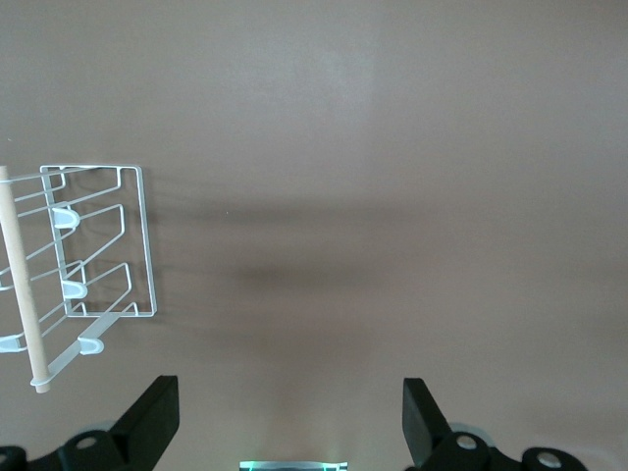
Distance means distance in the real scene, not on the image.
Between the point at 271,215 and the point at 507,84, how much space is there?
0.366 m

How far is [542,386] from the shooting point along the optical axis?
2.109ft

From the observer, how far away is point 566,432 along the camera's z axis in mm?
672

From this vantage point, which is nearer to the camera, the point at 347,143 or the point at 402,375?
the point at 347,143

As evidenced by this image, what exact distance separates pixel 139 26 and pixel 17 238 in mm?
295

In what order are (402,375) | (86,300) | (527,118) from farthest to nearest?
(402,375) → (86,300) → (527,118)

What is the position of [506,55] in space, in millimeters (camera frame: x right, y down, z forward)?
(248, -241, 493)

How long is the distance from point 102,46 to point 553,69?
0.588 m

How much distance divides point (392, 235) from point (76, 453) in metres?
0.497

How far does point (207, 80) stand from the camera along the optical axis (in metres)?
0.494

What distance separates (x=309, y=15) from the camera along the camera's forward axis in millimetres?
475

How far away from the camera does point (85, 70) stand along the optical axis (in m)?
0.488

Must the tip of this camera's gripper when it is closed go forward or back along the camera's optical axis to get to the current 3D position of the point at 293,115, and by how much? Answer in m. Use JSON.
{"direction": "forward", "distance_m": 0.345}

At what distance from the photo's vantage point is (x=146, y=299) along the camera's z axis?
581 mm

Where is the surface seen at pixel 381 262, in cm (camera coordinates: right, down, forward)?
(9.6, 3.4, 57.2)

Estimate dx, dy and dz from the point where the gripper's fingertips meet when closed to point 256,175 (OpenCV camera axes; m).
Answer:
(-0.074, -0.152, 0.367)

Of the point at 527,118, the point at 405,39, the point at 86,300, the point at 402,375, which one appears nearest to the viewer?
the point at 405,39

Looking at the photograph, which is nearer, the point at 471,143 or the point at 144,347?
the point at 471,143

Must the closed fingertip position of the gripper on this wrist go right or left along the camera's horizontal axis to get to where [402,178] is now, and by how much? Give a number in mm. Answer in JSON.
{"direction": "right", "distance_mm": 131}

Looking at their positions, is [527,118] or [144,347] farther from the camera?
[144,347]

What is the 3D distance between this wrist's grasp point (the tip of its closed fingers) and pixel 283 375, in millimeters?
491

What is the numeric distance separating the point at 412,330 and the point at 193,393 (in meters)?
0.377

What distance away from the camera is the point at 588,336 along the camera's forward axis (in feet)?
2.023

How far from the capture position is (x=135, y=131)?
510mm

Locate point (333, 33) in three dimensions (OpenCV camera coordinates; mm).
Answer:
(20, -262, 482)

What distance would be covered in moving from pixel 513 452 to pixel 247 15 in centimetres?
82.8

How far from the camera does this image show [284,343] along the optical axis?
609mm
